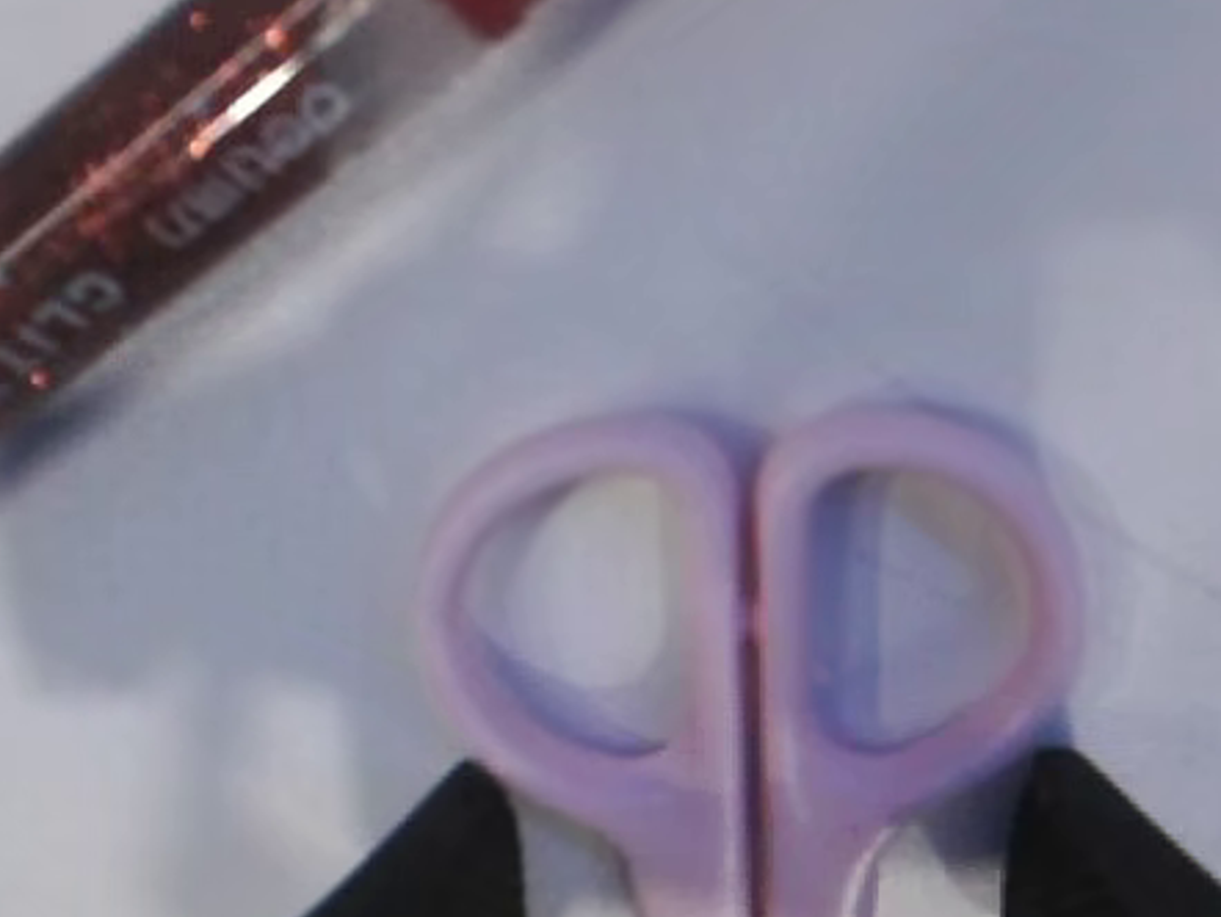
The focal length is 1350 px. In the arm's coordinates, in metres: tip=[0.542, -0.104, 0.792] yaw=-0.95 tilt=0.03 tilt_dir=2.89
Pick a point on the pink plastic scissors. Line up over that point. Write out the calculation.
Pink plastic scissors: pixel (755, 700)
Where the gripper would land: (761, 793)
Error right in the picture ≈ 0.000 m
Error up in the picture ≈ 0.012 m
Picture right, in the arm's axes = (cos(yaw), sin(yaw)) = (cos(-0.95), sin(-0.95)) = (0.582, -0.813)
Picture up, in the arm's axes = (-sin(yaw), cos(yaw)) = (0.813, 0.582)
Move = error right × picture right + error up × picture up = 0.000 × (0.582, -0.813) + 0.012 × (0.813, 0.582) = (0.010, 0.007) m
Target = tip + move = (0.542, -0.104) + (0.010, 0.007) = (0.552, -0.097) m
Distance to move = √(0.010² + 0.007²) = 0.012 m
Lined up before the move (within 0.02 m)? 0.012 < 0.02, so yes
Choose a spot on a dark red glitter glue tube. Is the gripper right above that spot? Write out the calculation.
Dark red glitter glue tube: pixel (191, 161)
Where the gripper would land: (761, 793)
Error right in the picture ≈ -0.037 m
Error up in the picture ≈ 0.057 m
Picture right, in the arm's axes = (cos(yaw), sin(yaw)) = (cos(-0.95), sin(-0.95)) = (0.582, -0.813)
Picture up, in the arm's axes = (-sin(yaw), cos(yaw)) = (0.813, 0.582)
Move = error right × picture right + error up × picture up = -0.037 × (0.582, -0.813) + 0.057 × (0.813, 0.582) = (0.025, 0.063) m
Target = tip + move = (0.542, -0.104) + (0.025, 0.063) = (0.567, -0.041) m
Distance to move = √(0.025² + 0.063²) = 0.068 m
Lined up (within 0.02 m)? 0.068 ≥ 0.02, so no
